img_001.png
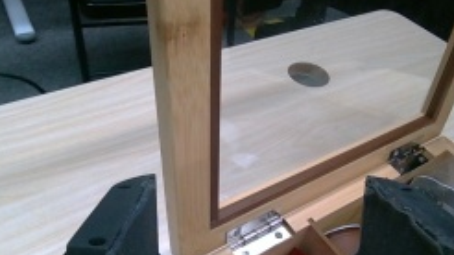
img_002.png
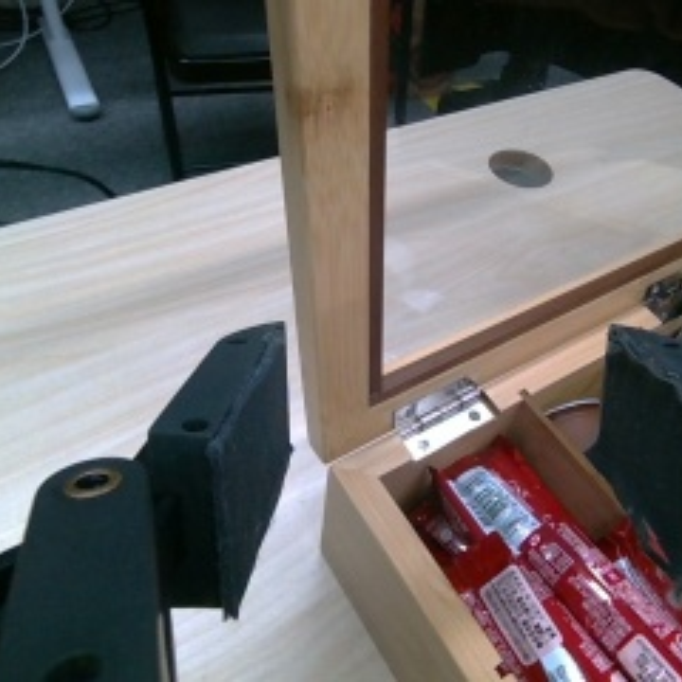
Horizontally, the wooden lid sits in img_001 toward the right.
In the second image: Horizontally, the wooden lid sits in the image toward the right.
